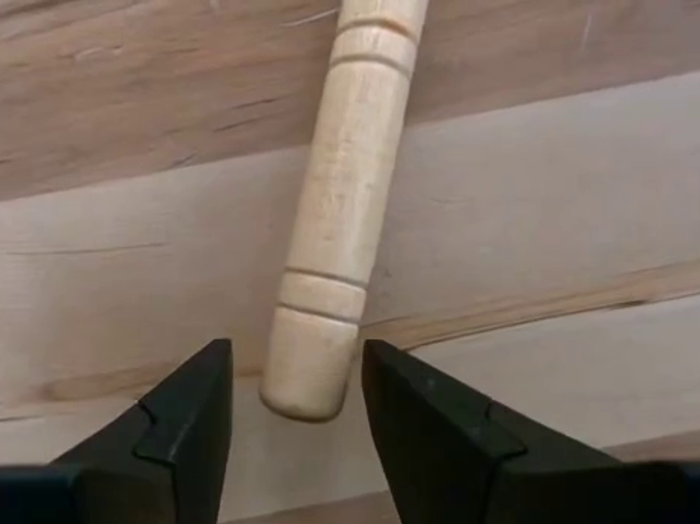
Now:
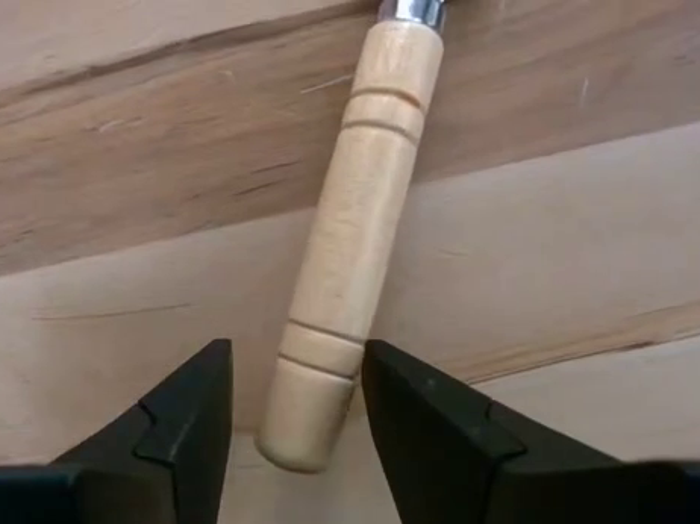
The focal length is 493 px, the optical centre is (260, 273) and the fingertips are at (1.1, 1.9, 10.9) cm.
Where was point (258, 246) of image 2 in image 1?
[242, 184]
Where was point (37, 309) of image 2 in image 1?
[9, 244]
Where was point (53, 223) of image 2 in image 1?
[27, 154]
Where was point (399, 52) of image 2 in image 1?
out of view
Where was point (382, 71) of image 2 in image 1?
[372, 3]
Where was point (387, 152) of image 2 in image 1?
[382, 89]
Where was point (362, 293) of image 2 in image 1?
[361, 238]
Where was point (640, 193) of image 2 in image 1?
[641, 143]
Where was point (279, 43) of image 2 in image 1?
out of view
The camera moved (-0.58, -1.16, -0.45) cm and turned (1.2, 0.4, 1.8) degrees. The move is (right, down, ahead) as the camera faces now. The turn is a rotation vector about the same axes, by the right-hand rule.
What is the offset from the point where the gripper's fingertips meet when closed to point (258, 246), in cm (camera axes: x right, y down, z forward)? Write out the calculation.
Same point in image 1: (242, 184)
Lens distortion: small
Without the rotation = (242, 184) rotated by (-1.2, -0.4, -1.8) degrees = (236, 195)
Disparity in y = 195 - 246 = -51 px
Pixels from centre = 195 - 273 = -78 px
Depth = (focal length * move down - pixels from centre * move ahead) / disparity = (493 * (-1.16) - (-78) * (-0.45)) / (-51) = (-571.88 - 35.1) / (-51) = -606.98 / (-51) = 11.9 cm
Right of the camera = (x - centre x) * depth / focal length = (258 - 260) * 11.9 / 493 = 0.0 cm
Down from the camera = (y - centre y) * depth / focal length = (246 - 273) * 11.9 / 493 = -0.7 cm
From the fingertips = (right, down, depth) - fingertips = (0.0, -0.7, 11.9) - (1.1, 1.9, 10.9) = (-1.1, -2.6, 1.0) cm
If I closed now, would that point be between the fingertips? no
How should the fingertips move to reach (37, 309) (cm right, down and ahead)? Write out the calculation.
Same point in image 1: (9, 244)
Lens distortion: small
Without the rotation = (9, 244) rotated by (-1.2, -0.4, -1.8) degrees = (4, 262)
Disparity in y = 262 - 309 = -47 px
Pixels from centre = 262 - 273 = -11 px
Depth = (focal length * move down - pixels from centre * move ahead) / disparity = (493 * (-1.16) - (-11) * (-0.45)) / (-47) = (-571.88 - 4.95) / (-47) = -576.83 / (-47) = 12.3 cm
Right of the camera = (x - centre x) * depth / focal length = (37 - 260) * 12.3 / 493 = -5.6 cm
Down from the camera = (y - centre y) * depth / focal length = (309 - 273) * 12.3 / 493 = 0.9 cm
From the fingertips = (right, down, depth) - fingertips = (-5.6, 0.9, 12.3) - (1.1, 1.9, 10.9) = (-6.7, -1.0, 1.4) cm
If I closed now, would that point be between the fingertips? no
